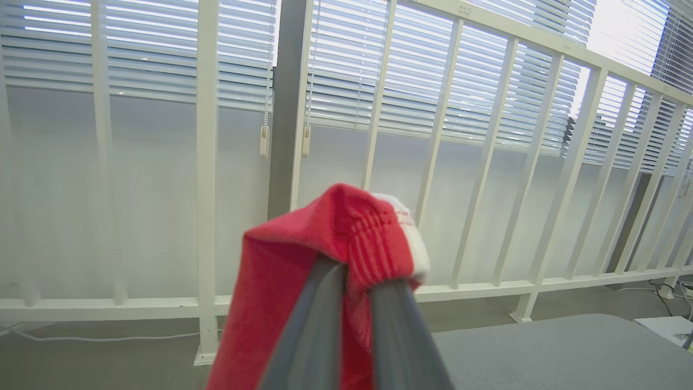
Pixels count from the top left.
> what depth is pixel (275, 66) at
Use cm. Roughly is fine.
74 cm.
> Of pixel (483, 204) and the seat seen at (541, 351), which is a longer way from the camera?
Pixel (483, 204).
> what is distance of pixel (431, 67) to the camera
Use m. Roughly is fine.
0.77 m.
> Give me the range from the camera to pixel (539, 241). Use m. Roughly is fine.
1.07 m.
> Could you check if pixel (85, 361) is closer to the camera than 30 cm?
No.
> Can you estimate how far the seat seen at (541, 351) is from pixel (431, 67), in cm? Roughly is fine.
73 cm.
